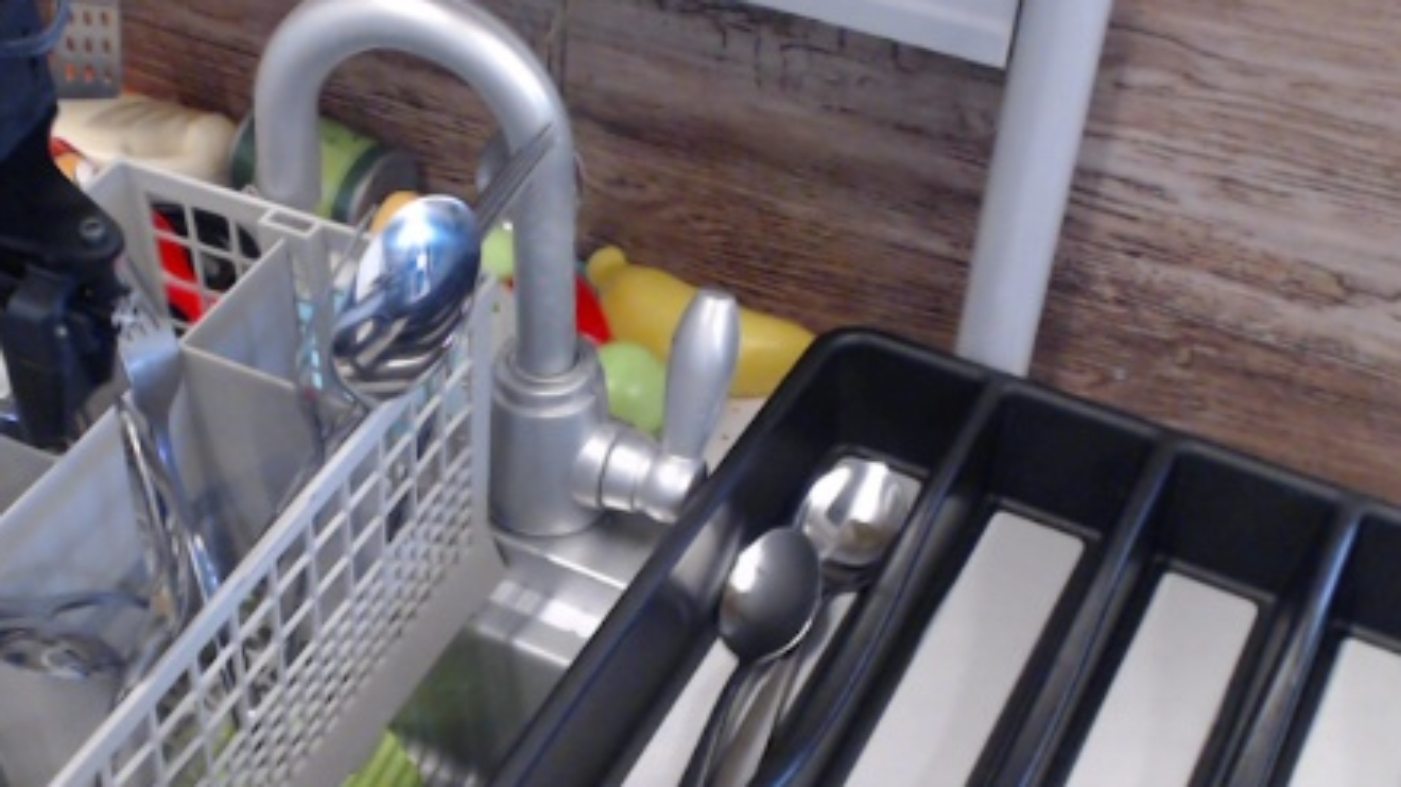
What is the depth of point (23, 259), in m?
0.440
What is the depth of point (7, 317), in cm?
43.0
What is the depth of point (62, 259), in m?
0.419
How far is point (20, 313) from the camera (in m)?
0.428
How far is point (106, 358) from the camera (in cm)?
46.9
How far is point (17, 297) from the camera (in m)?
0.428
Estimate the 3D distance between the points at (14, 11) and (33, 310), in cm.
6.4
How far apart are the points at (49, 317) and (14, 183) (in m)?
0.031
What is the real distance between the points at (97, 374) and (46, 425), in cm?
2.2
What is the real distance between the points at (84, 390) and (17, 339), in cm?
3.8
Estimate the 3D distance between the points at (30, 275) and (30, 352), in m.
0.018
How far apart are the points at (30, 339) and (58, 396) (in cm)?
2.0
